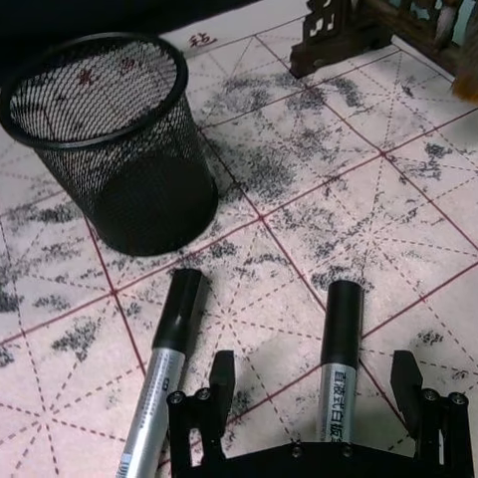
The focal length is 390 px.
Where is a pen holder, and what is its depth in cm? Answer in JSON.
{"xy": [114, 139], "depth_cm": 16.6}
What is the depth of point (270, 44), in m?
0.364
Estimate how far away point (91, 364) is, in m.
0.207
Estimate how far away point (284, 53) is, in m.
0.355
